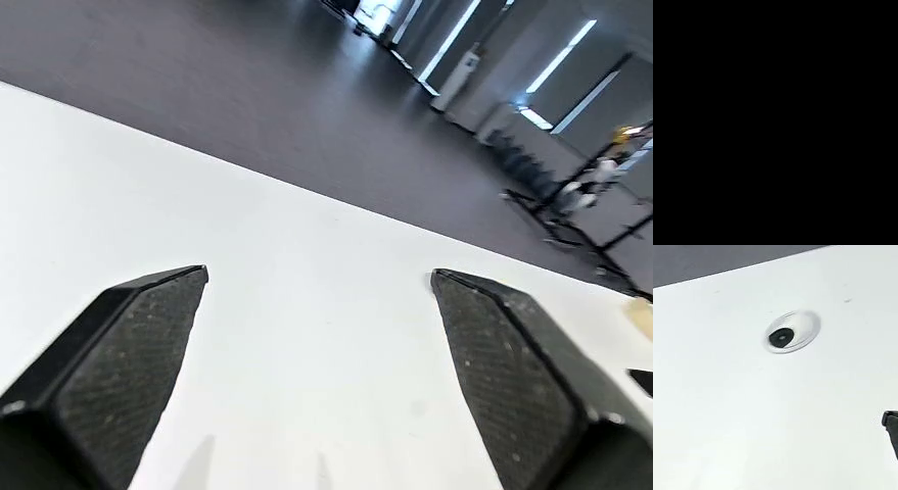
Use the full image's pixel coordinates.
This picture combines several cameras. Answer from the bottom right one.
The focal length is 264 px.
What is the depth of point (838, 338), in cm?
27.1
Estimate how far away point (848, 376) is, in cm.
23.9
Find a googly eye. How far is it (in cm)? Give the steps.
Location: (792, 333)
Opposite edges: (764, 345), (819, 318)
Size in the image = sqrt((819 - 764)^2 + (345 - 318)^2) = 61 px
True size ≈ 7.1 cm
Depth = focal length * true size / size in the image = 264 * 7.1 / 61 = 30.7 cm
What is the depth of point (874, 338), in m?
0.247
